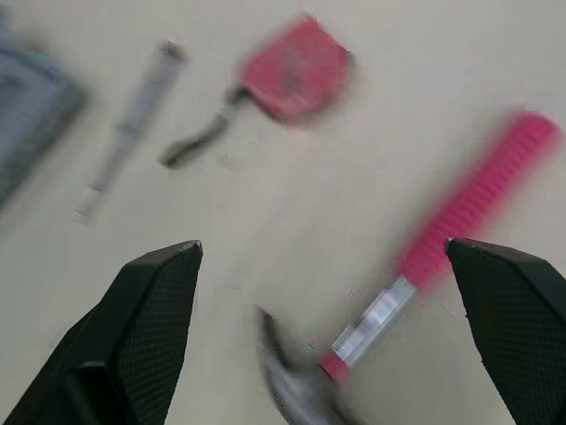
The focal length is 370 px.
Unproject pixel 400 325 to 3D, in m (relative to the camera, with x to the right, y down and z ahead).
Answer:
(0.051, 0.050, 0.159)

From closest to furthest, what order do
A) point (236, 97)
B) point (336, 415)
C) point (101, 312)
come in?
point (101, 312) < point (336, 415) < point (236, 97)

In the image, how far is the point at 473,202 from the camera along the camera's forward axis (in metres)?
0.165

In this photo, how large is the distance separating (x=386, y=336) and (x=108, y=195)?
172 millimetres

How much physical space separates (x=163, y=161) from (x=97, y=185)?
45 mm

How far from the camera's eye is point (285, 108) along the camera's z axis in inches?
7.93

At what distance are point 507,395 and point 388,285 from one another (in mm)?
85

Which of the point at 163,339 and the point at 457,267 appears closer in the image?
the point at 163,339

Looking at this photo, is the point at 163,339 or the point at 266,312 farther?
the point at 266,312

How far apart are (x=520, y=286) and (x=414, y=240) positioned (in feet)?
0.297

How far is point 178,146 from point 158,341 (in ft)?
0.541

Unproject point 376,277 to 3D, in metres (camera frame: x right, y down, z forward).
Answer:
(0.044, 0.030, 0.170)

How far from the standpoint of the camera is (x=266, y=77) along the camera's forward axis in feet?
0.696

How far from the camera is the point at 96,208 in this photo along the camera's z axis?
0.215m

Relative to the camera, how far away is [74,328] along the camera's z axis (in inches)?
2.50

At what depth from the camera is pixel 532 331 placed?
0.067m

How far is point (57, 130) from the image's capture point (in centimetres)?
23.6

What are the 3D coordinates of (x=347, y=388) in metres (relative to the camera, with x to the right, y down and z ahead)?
(0.027, 0.075, 0.154)

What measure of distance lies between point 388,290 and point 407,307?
0.014 meters

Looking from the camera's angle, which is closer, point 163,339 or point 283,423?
point 163,339

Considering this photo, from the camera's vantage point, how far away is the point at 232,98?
224 mm

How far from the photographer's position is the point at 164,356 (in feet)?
0.244

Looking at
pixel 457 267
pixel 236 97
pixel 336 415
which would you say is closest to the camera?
pixel 457 267
